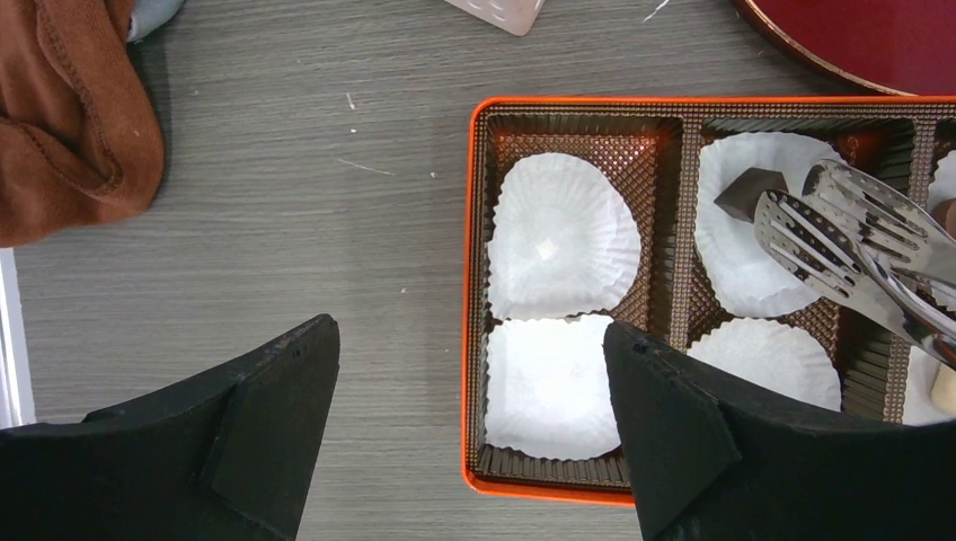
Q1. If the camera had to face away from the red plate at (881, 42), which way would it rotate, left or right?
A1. Left.

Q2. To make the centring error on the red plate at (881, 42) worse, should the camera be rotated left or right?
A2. Left.

